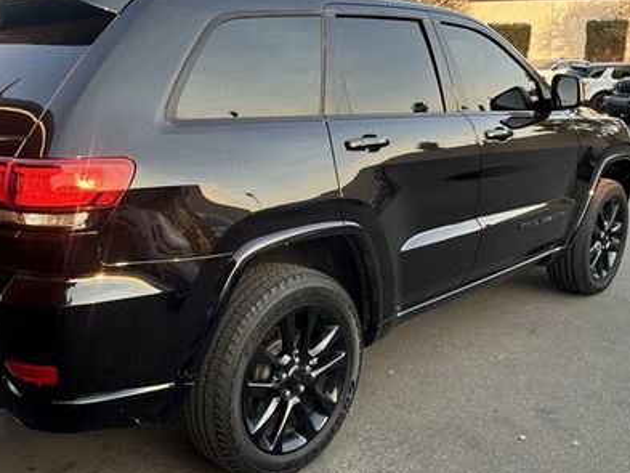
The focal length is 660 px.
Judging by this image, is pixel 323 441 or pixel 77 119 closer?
pixel 77 119

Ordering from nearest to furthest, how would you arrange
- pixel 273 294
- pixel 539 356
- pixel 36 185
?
pixel 36 185, pixel 273 294, pixel 539 356

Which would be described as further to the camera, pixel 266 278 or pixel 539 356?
pixel 539 356

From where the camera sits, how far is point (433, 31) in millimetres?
3371

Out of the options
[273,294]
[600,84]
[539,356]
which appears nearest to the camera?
[273,294]

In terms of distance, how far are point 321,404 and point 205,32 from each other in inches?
61.0

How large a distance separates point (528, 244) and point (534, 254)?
159 millimetres

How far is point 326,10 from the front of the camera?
9.14 ft

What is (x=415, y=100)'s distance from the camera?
10.3 feet

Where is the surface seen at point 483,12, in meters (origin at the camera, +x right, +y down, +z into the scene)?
(11.40, -15.33, 45.78)

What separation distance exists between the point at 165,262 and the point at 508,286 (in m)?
3.53

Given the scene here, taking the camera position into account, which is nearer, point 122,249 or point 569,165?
point 122,249

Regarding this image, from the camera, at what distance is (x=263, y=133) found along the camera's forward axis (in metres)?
2.36

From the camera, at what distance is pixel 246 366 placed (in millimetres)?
2338

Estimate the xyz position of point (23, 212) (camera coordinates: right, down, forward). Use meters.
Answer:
(-0.86, -0.07, 1.88)

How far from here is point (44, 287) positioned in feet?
6.25

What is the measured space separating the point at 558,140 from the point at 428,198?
4.71 ft

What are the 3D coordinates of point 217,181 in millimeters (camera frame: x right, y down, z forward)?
(-326, -181, 2160)

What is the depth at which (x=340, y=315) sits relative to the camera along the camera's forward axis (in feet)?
8.88

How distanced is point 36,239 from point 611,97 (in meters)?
19.1

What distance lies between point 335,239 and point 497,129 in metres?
1.38

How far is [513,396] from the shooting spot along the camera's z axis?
3368mm

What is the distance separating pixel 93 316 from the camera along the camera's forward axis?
1944 mm
